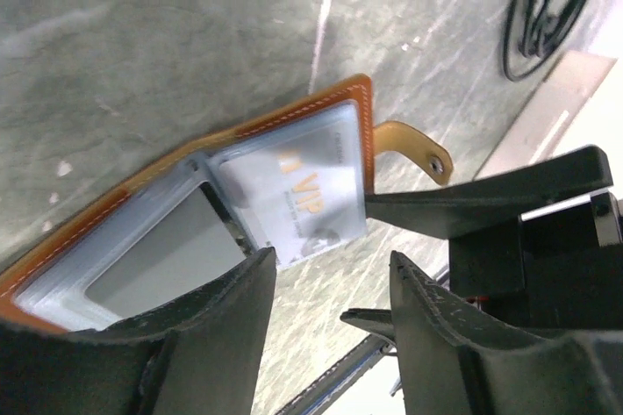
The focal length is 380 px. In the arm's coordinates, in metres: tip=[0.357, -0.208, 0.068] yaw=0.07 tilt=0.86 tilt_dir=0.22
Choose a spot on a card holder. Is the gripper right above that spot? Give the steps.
Card holder: pixel (46, 287)
Where the gripper would land: (270, 213)
Gap right in the image ≈ -0.079 m
Gap up in the image ≈ 0.019 m (as if seen from straight overhead; perspective puts the point's pixel below the landing spot)
Image right, in the arm's axes = (cos(yaw), sin(yaw)) = (cos(0.07), sin(0.07)) = (0.998, 0.070)
Image up, in the arm's axes = (-sin(yaw), cos(yaw)) = (-0.070, 0.998)
Move = gap right · image right + gap up · image up = -0.079 · (0.998, 0.070) + 0.019 · (-0.070, 0.998) = (-0.080, 0.013) m
New position = tip + move = (0.357, -0.208) + (-0.080, 0.013) = (0.277, -0.195) m
Length of the move = √((-0.080)² + 0.013²) = 0.081 m
Lined up (within 0.02 m)? 0.081 ≥ 0.02, so no
